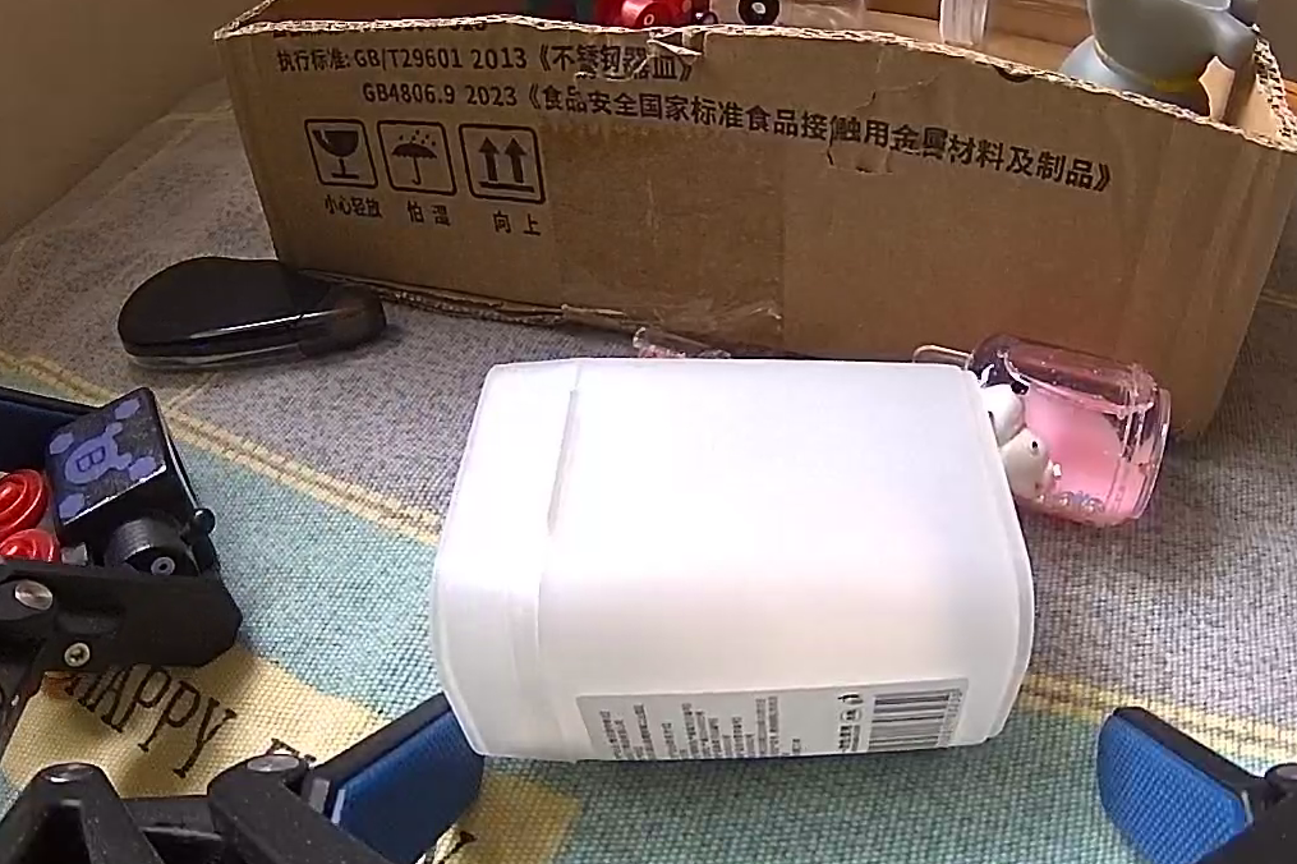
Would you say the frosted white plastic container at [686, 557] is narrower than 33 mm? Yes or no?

no

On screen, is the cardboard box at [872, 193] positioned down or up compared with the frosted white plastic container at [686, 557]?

up

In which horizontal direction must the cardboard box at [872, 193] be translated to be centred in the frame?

left

